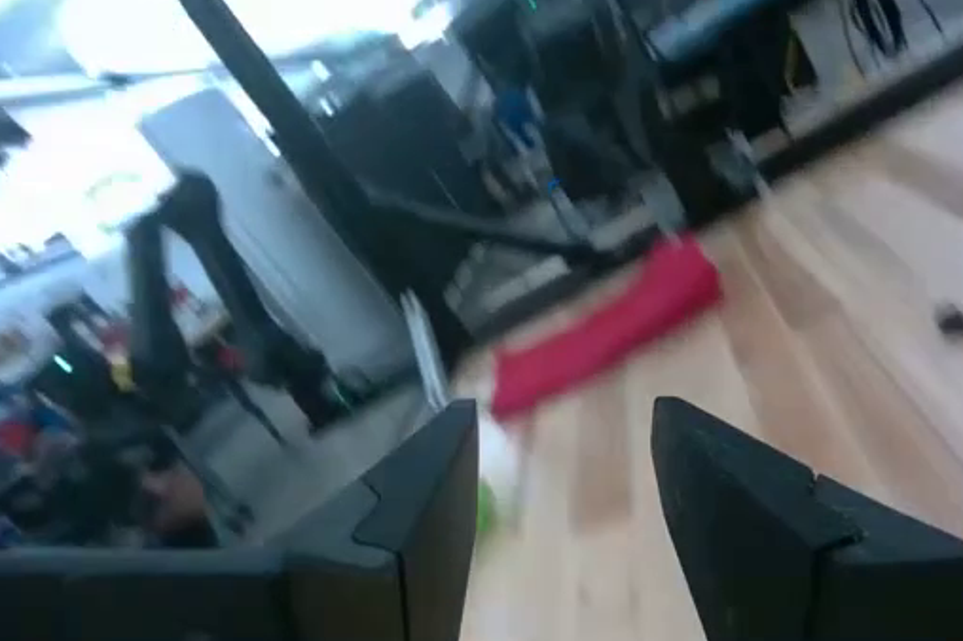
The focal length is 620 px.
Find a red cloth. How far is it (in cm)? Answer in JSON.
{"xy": [677, 285], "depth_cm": 53.5}
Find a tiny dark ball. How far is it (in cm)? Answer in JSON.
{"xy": [954, 323], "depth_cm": 33.6}
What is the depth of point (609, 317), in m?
0.596
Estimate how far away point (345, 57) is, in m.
3.935
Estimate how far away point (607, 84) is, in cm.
40.9
